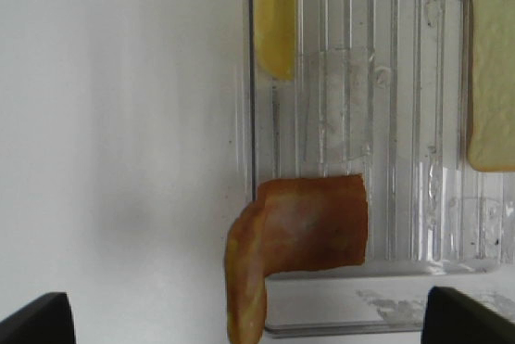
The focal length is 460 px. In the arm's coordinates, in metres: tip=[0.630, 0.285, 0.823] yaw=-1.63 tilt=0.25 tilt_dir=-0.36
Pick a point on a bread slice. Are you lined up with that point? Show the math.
Bread slice: pixel (508, 82)
Where the gripper would land: (245, 310)
Gap right in the picture ≈ 0.111 m
Gap up in the picture ≈ 0.074 m
Picture right, in the arm's axes = (cos(yaw), sin(yaw)) = (cos(-1.63), sin(-1.63)) = (-0.059, -0.998)
Picture up, in the arm's axes = (-sin(yaw), cos(yaw)) = (0.998, -0.059)
Move = gap right × picture right + gap up × picture up = 0.111 × (-0.059, -0.998) + 0.074 × (0.998, -0.059) = (0.067, -0.115) m
Target = tip + move = (0.630, 0.285) + (0.067, -0.115) = (0.697, 0.170) m
Distance to move = √(0.067² + (-0.115)²) = 0.133 m
Lined up (within 0.02 m)? 0.133 ≥ 0.02, so no
